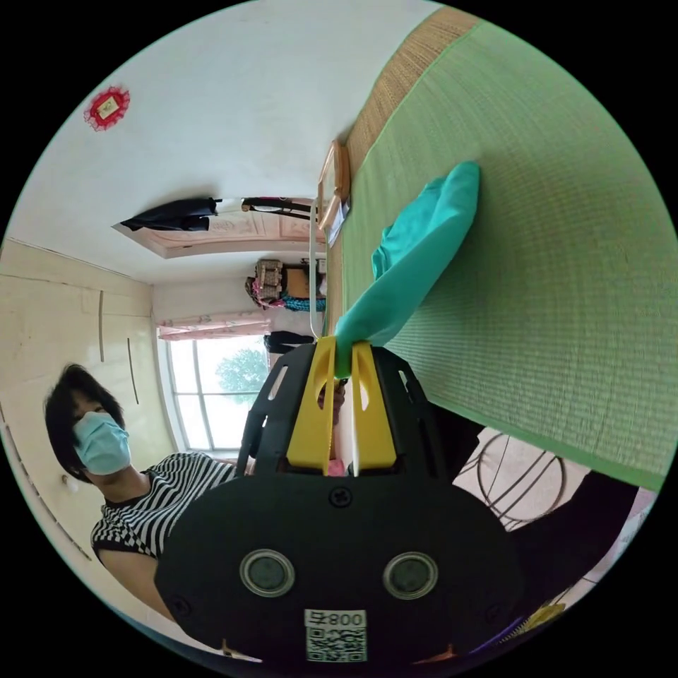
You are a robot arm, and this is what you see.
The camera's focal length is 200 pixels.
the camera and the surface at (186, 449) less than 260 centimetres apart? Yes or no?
no
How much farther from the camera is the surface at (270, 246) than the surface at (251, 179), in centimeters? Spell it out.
one hundred twenty-seven centimetres
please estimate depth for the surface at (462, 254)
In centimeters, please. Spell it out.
twenty-six centimetres
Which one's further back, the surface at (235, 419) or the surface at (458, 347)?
the surface at (235, 419)
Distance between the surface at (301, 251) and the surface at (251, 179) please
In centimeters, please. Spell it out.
one hundred forty-two centimetres
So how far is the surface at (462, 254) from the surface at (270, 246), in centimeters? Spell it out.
two hundred forty-seven centimetres
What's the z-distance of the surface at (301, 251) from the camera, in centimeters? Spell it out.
two hundred thirty-five centimetres
